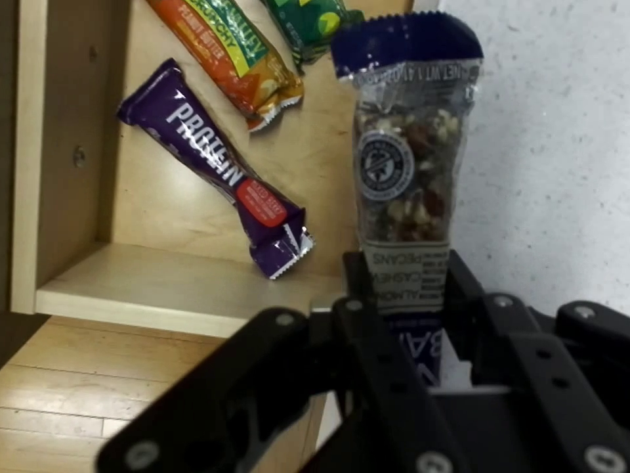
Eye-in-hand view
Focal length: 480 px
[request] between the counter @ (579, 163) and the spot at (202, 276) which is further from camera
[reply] spot at (202, 276)
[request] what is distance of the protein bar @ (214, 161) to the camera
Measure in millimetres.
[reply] 297
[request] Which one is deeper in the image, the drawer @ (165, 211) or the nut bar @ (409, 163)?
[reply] drawer
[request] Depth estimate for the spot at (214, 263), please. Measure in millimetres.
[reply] 334
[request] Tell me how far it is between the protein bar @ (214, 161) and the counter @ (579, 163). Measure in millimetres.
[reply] 200
